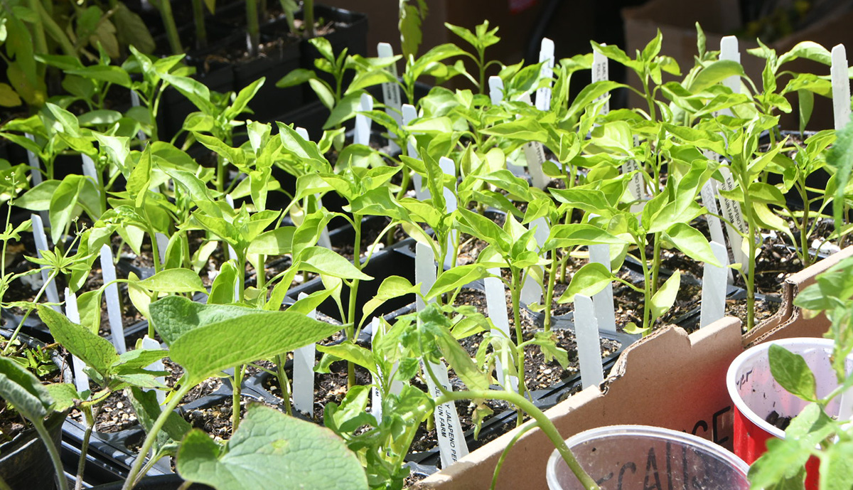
> Does the blank white plant marker at (x=304, y=373) measure less than 3 centimetres from side to side?
Yes
> Please give distance of the large broad leaf at (x=235, y=337) from the blank white plant marker at (x=304, y=373).
32 centimetres
> Order the large broad leaf at (x=235, y=337) and the blank white plant marker at (x=304, y=373) by distance to the camera: which is closest?
The large broad leaf
